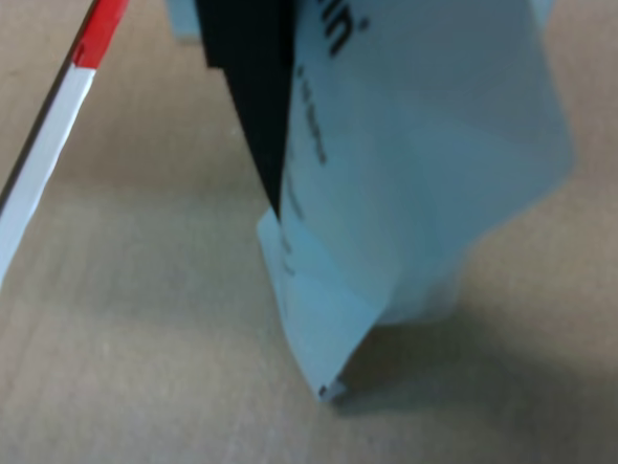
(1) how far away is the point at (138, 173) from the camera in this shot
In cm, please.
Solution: 14.8 centimetres
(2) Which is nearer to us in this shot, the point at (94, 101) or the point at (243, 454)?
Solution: The point at (243, 454)
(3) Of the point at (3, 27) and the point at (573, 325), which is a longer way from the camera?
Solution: The point at (3, 27)
